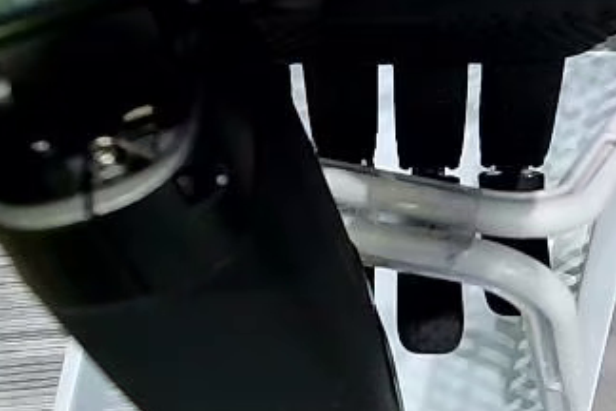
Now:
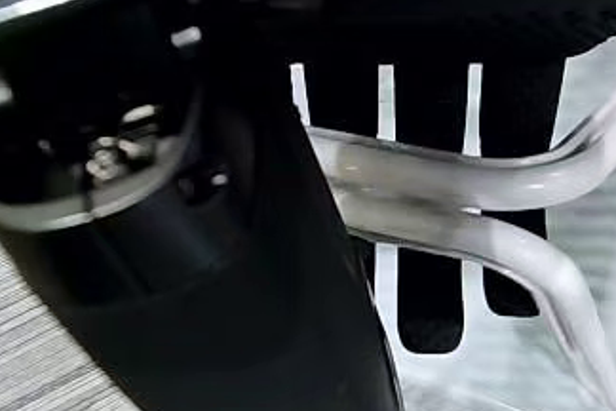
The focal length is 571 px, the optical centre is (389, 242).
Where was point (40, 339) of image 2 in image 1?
hidden
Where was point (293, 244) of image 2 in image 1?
on the gripper
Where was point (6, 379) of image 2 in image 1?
hidden
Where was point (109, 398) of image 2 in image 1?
hidden
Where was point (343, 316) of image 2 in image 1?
on the gripper
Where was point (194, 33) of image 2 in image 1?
on the gripper
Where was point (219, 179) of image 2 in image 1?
on the gripper
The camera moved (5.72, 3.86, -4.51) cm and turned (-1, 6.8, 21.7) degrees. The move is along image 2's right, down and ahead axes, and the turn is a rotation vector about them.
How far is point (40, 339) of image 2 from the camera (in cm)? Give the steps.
In image 1: hidden, so can't triangulate
Depth ~ 64.9 cm
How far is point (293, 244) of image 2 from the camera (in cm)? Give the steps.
In image 1: it moves with the camera, so can't triangulate
Depth ~ 6.9 cm
